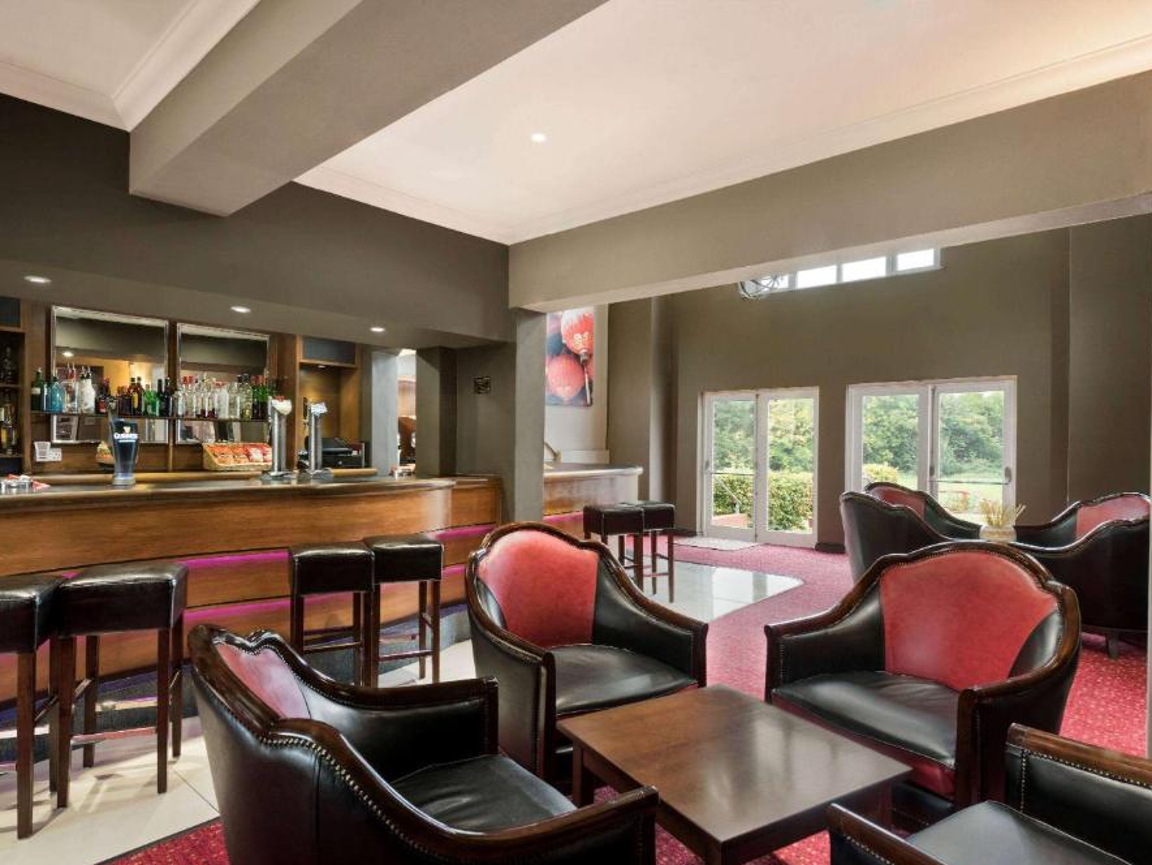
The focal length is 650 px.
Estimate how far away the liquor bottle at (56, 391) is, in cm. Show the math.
Edge pixels: (56, 374), (56, 413)
Actual span ≈ 32.3 cm
Span in pixels = 413 - 374 = 39 px
Depth = focal length * actual span / span in pixels = 650 * 32.3 / 39 = 538.3 cm
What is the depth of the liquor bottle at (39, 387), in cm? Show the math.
Edge pixels: (39, 368), (39, 410)
Actual span ≈ 34.8 cm
Span in pixels = 410 - 368 = 42 px
Depth = focal length * actual span / span in pixels = 650 * 34.8 / 42 = 538.6 cm
